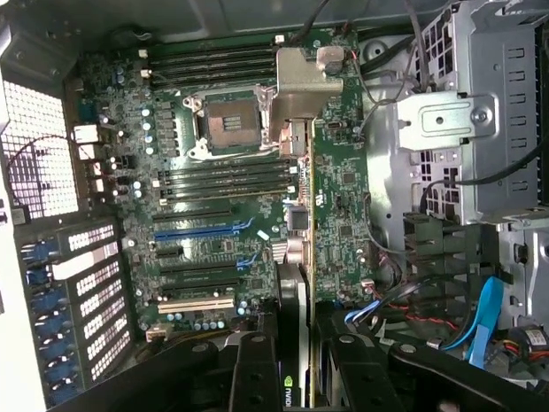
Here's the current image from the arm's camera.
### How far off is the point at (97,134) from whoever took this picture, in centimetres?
The distance between the camera and the point at (97,134) comes out to 35.8 centimetres.

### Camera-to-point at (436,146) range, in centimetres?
The point at (436,146) has a depth from the camera of 30.7 centimetres.

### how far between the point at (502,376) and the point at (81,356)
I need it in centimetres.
The distance from the point at (502,376) to the point at (81,356) is 34.3 centimetres.

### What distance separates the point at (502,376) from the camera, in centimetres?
The camera is separated from the point at (502,376) by 25.8 centimetres.

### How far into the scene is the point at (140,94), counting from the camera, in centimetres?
The estimated depth of the point at (140,94) from the camera is 38.1 centimetres.

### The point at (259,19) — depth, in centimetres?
The point at (259,19) appears at a camera distance of 34.4 centimetres.

